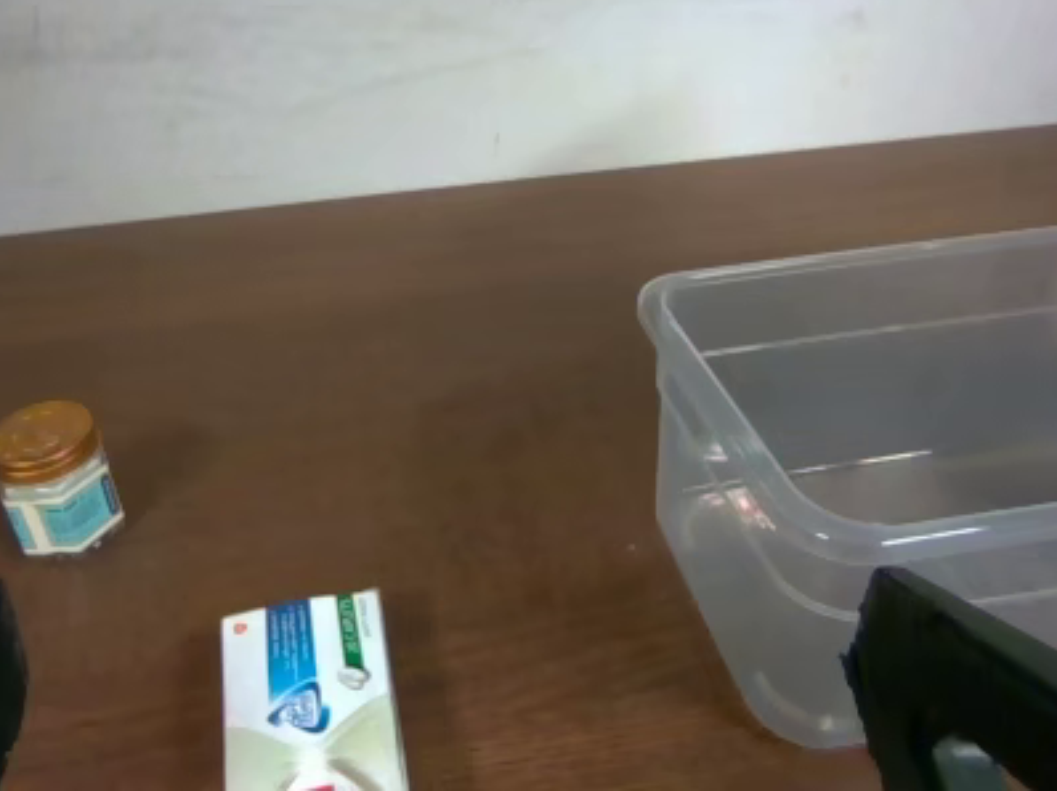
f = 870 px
For someone facing the lens head-on, which arm, left or right, would have to reach across their body to touch the box @ (312, 696)?
Options: left | right
Answer: left
Where, right or left, would the jar be in a left-right mirrored copy of the picture?
Options: right | left
Answer: right
